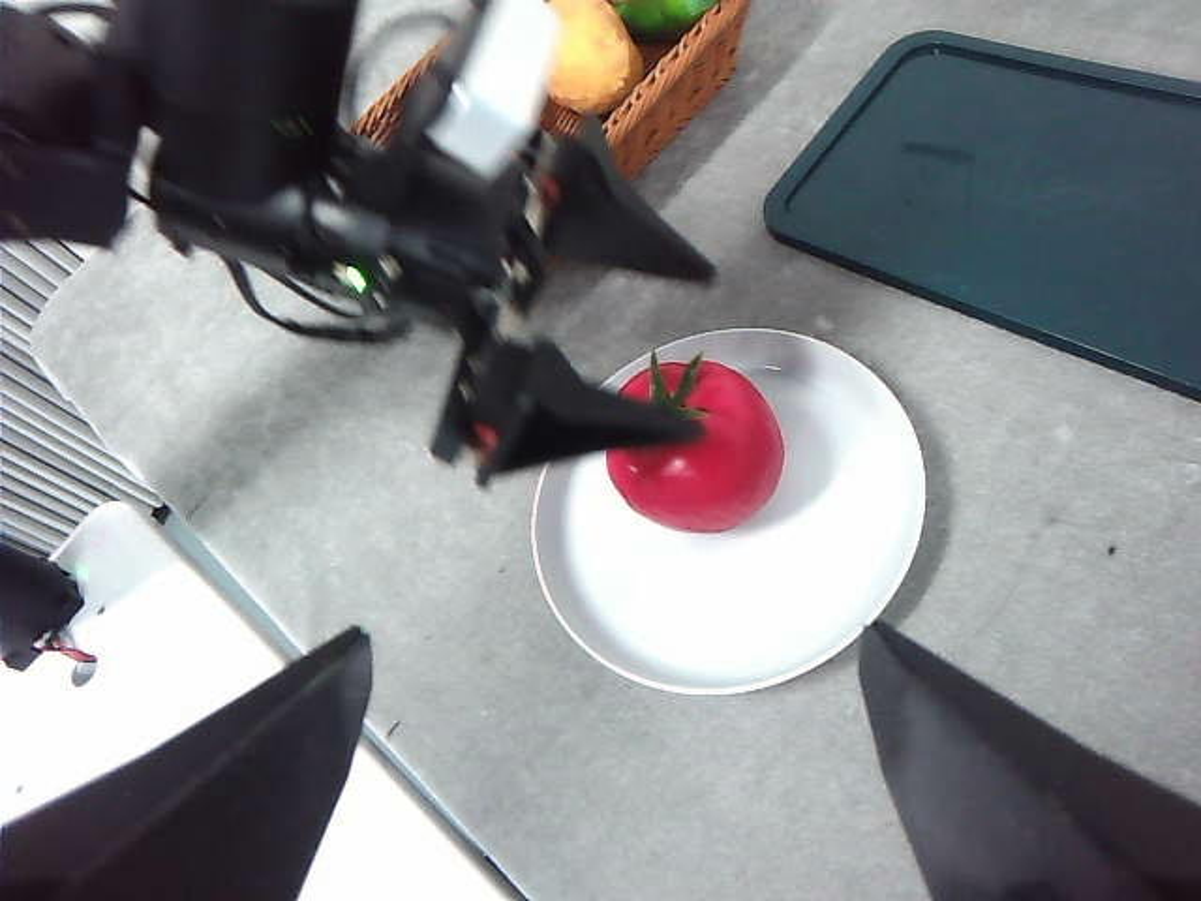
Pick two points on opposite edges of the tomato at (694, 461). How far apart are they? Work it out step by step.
Actual size ≈ 7.6 cm
Opposite edges: (679, 530), (717, 362)
Apparent size = √((717 - 679)² + (530 - 362)²) = 172 px
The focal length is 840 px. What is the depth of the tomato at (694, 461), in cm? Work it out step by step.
Depth = focal length × actual size / apparent size = 840 × 7.6 / 172 = 37.1 cm
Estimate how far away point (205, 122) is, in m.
0.251
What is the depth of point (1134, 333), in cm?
37.1
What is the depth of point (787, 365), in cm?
42.3
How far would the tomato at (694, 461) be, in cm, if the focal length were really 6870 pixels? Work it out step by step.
Depth = focal length × actual size / apparent size = 6870 × 7.6 / 172 = 303.6 cm
